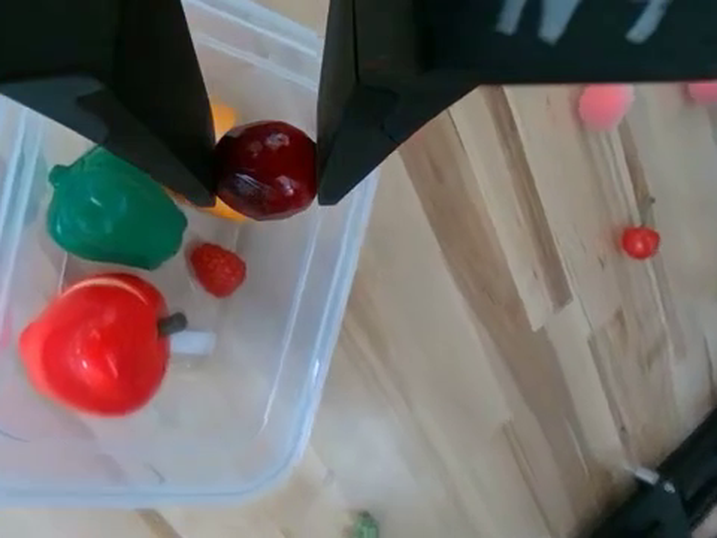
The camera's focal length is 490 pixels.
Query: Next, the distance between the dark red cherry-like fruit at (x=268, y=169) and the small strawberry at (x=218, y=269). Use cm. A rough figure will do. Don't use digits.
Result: fourteen centimetres
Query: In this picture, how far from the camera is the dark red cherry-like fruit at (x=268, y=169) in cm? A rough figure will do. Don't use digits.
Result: ten centimetres
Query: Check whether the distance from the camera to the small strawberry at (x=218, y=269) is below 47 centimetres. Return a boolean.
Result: true
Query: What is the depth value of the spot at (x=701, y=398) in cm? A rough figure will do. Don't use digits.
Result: forty-nine centimetres
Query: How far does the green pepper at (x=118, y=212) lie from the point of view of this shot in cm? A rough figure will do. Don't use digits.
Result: eighteen centimetres
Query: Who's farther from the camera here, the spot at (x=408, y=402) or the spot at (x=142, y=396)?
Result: the spot at (x=408, y=402)
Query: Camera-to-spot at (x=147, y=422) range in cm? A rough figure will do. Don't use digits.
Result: twenty-four centimetres
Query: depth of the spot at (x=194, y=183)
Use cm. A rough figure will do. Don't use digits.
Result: nine centimetres
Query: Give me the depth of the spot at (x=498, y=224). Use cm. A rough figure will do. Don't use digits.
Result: thirty-three centimetres
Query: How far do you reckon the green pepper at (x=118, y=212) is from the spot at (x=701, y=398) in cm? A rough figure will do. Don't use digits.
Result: fifty-four centimetres
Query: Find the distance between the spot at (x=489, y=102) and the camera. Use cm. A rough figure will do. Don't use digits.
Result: thirty-one centimetres
